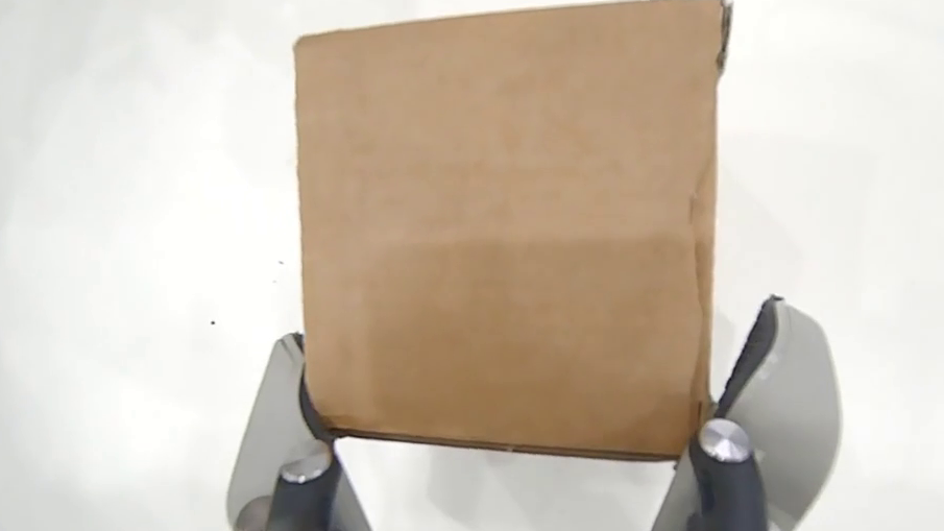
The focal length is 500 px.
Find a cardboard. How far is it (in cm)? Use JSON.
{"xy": [508, 184], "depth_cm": 8.8}
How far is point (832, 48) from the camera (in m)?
0.151
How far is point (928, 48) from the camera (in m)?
0.145
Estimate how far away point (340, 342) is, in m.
0.097
